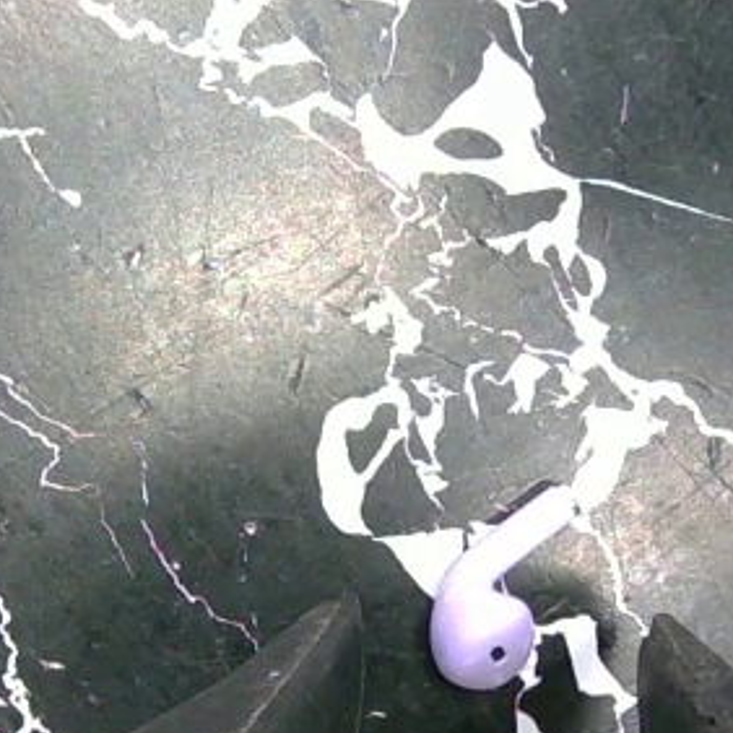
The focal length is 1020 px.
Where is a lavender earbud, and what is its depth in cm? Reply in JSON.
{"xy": [479, 627], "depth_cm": 15.0}
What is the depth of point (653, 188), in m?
0.157
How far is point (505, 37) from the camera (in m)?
0.150
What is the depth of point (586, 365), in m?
0.157
